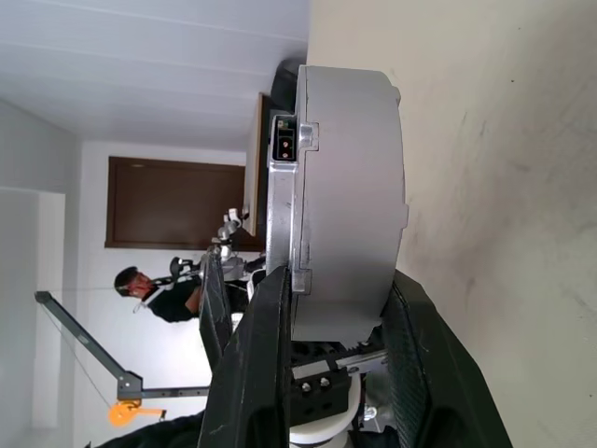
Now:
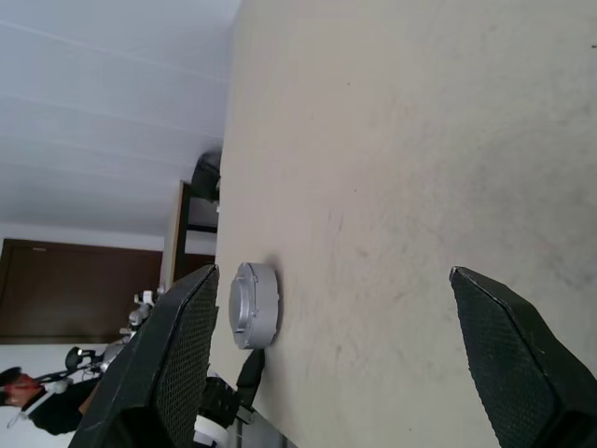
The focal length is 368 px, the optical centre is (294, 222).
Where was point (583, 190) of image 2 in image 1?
out of view
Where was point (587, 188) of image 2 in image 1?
out of view
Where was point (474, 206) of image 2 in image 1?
out of view
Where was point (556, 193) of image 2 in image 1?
out of view
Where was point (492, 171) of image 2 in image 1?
out of view
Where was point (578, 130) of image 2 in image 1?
out of view
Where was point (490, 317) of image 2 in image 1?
on the gripper
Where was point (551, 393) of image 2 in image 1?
on the gripper
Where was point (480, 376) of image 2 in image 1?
on the gripper
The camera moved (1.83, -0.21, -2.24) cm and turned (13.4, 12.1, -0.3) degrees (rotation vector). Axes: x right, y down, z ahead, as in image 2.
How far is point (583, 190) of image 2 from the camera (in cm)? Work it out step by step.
Same point in image 1: out of view, so can't triangulate
Estimated depth ≈ 12.6 cm
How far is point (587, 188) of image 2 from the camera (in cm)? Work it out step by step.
Same point in image 1: out of view, so can't triangulate
Estimated depth ≈ 12.5 cm
